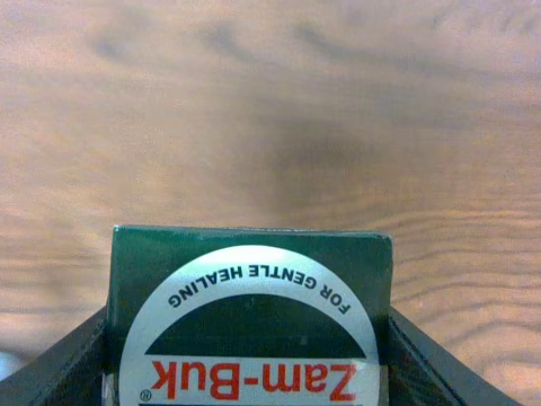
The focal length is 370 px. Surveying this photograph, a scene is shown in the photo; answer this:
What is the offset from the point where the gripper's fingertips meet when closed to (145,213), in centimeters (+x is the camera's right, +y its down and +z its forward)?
(-8.5, -2.7, 16.5)

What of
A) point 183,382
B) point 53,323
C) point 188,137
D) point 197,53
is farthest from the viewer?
point 197,53

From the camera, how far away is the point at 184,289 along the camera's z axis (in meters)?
0.074

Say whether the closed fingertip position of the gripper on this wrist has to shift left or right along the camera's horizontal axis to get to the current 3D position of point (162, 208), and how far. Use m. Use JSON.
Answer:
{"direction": "left", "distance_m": 0.073}

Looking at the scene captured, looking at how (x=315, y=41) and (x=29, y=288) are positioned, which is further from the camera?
(x=315, y=41)

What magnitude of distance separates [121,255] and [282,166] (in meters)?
0.212

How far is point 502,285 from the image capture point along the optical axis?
0.271 m

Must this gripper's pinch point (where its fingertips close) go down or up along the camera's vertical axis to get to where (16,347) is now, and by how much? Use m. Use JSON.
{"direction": "down", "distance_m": 0.060}

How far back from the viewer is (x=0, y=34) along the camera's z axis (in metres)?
0.286

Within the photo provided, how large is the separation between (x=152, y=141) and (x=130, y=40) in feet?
0.313

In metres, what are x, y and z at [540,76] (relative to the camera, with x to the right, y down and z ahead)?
(0.232, -0.109, 0.325)

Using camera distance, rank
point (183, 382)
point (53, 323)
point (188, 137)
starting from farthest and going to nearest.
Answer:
point (188, 137)
point (53, 323)
point (183, 382)

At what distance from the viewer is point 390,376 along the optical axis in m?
0.084

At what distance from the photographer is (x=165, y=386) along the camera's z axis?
0.072 m

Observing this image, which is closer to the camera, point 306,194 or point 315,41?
point 306,194

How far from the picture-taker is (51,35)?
29.1 centimetres

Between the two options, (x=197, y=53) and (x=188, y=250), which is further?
(x=197, y=53)

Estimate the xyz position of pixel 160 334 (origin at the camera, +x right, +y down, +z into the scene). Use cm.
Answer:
(-2.2, 2.7, 7.3)

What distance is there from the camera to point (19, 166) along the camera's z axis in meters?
0.259

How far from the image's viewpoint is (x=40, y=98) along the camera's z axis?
27.5cm

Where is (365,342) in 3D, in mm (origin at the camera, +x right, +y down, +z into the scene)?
(20, 29, 78)

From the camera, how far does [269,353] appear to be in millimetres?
74

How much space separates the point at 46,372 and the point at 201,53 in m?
0.285

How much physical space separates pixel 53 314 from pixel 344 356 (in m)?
0.230

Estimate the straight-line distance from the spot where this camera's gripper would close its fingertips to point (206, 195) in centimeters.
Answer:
18.2

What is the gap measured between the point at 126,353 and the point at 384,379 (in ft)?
0.180

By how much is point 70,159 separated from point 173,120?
0.082 meters
